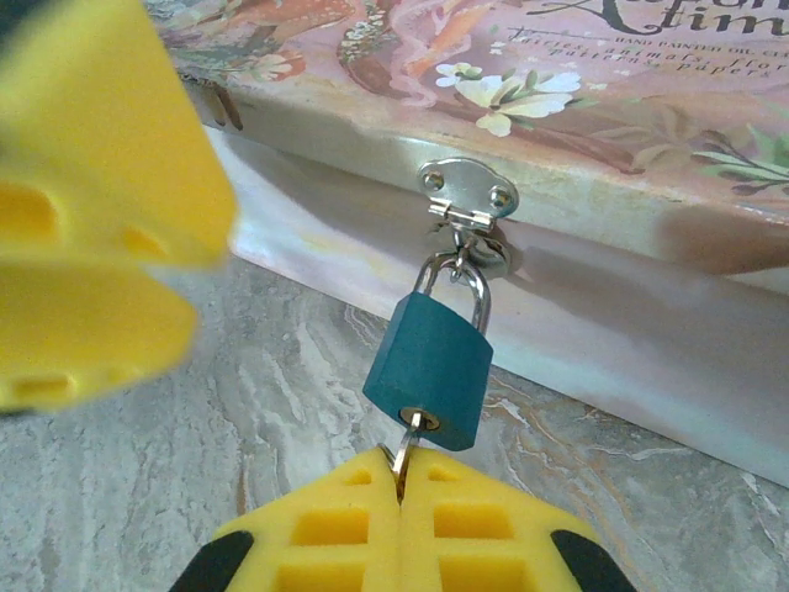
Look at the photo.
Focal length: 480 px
Quick one: depth of the box at 641,137?
Answer: 9.6 cm.
Distance between end-effector fingertips and the key at 407,450?
Answer: 0.9 cm.
What 3D move, in the hand's own frame, puts the fingertips on the lock at 432,368?
Answer: Right by 0.6 cm, up by 2.1 cm, forward by 0.7 cm.
